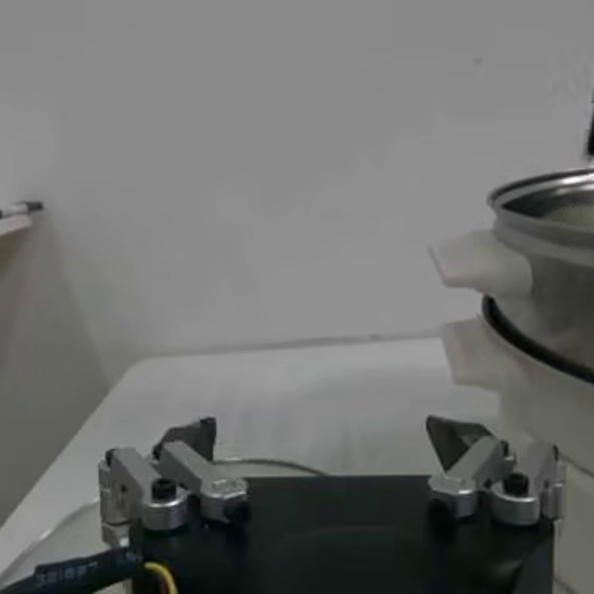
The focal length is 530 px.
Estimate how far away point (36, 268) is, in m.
0.732
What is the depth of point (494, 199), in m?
0.354
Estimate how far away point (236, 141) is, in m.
0.655
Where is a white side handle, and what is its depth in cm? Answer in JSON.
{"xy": [478, 265], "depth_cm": 29.7}
